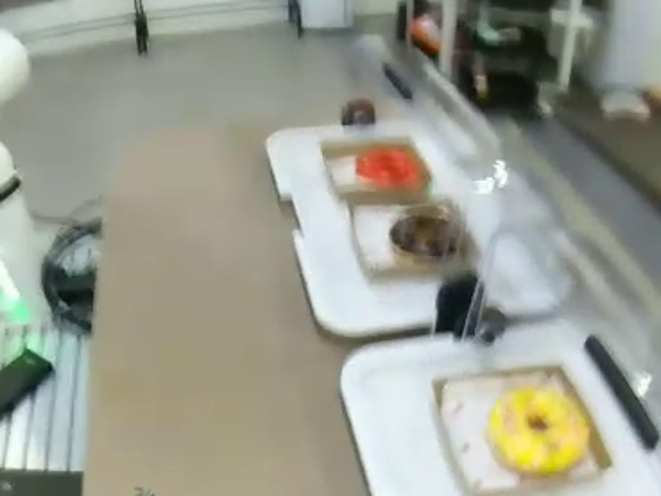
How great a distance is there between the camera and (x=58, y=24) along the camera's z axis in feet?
11.523

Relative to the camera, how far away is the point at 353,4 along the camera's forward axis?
3.719 m

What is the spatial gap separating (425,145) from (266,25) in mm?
3088

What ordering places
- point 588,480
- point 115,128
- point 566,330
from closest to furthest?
point 588,480 < point 566,330 < point 115,128

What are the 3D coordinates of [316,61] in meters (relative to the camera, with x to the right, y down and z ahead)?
(-0.063, -0.951, 3.244)

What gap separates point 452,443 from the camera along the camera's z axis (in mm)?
539

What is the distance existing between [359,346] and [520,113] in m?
2.572

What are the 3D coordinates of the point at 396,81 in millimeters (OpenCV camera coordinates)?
(114, -285, 1091)

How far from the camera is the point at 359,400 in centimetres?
57.6

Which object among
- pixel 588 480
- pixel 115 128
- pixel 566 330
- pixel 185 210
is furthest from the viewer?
pixel 115 128

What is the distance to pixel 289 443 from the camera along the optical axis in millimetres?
546

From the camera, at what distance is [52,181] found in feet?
7.983

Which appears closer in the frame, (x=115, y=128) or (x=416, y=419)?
(x=416, y=419)

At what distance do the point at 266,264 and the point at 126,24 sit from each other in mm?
3371

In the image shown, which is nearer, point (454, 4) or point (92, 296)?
point (92, 296)

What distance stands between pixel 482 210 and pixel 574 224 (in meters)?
0.115

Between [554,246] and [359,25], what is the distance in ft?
10.673

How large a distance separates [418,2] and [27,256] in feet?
9.510

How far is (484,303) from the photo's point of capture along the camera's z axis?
635 millimetres

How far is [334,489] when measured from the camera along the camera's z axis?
1.665ft

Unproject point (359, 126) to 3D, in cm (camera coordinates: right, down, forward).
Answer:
(4.6, -19.0, 100.8)

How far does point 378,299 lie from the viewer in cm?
68.1

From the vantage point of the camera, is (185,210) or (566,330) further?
(185,210)
